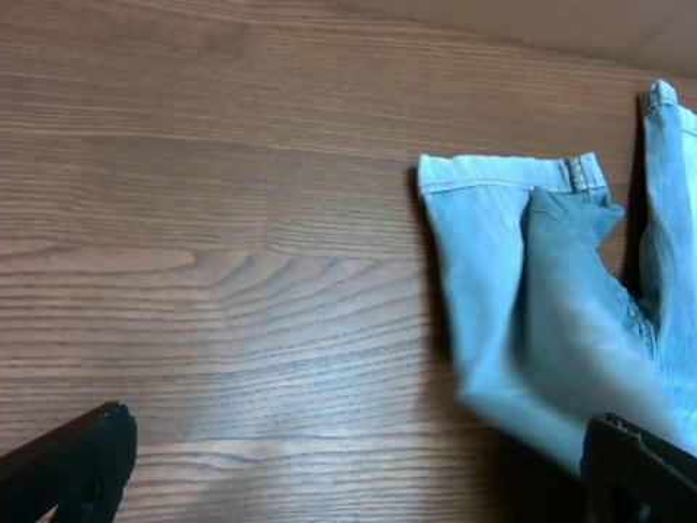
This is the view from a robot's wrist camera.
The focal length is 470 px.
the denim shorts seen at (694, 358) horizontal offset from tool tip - 27 cm right
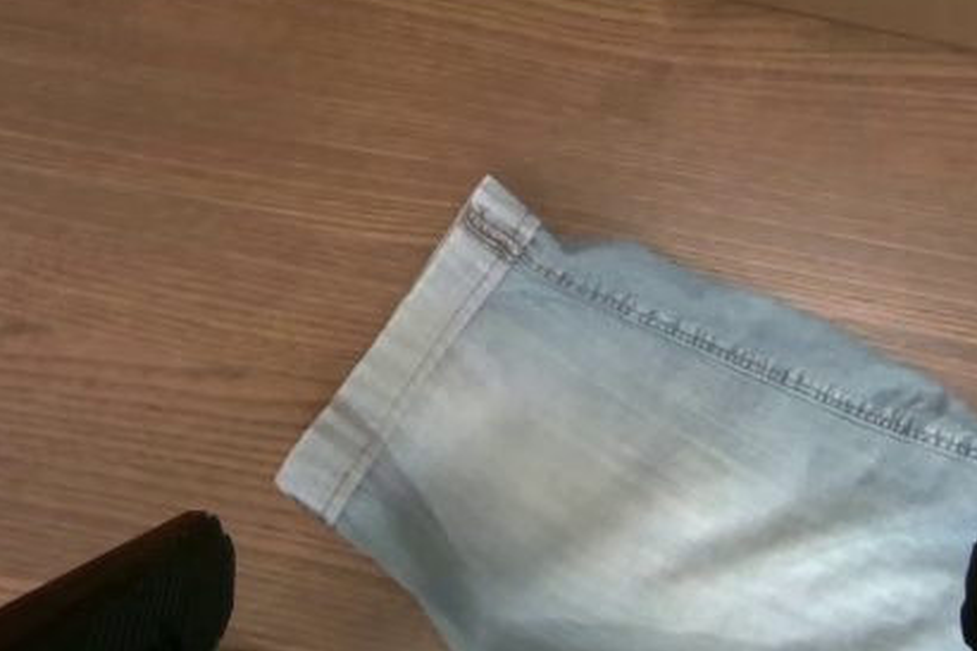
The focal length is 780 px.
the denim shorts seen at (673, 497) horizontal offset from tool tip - 3 cm right
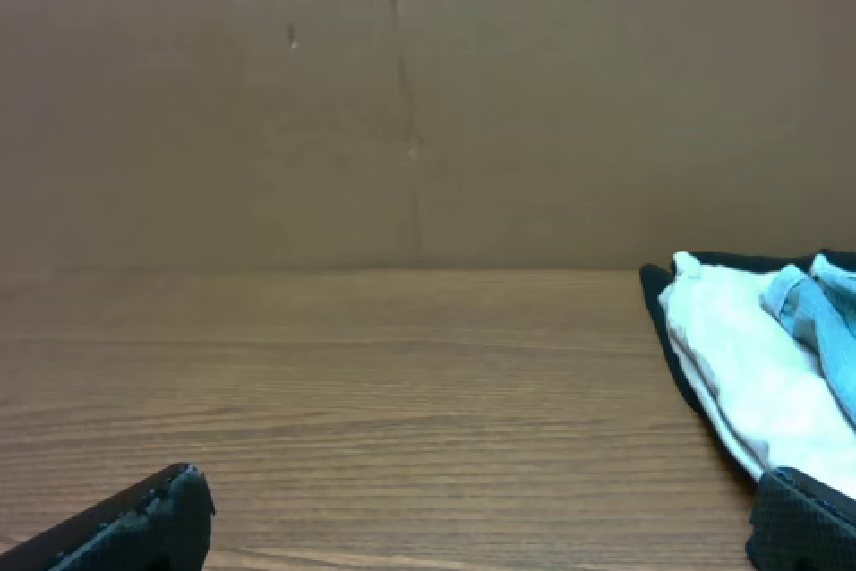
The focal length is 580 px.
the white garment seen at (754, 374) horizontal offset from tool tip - 17 cm right
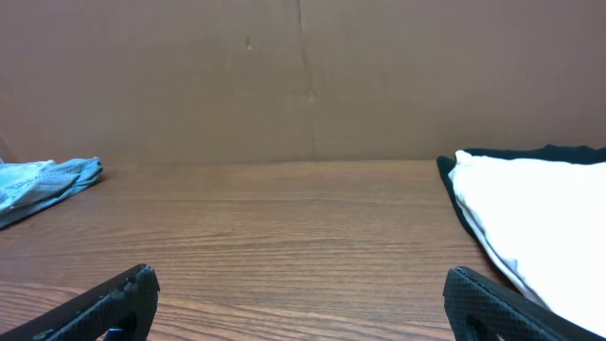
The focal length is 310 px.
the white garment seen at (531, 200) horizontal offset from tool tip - 29 cm right
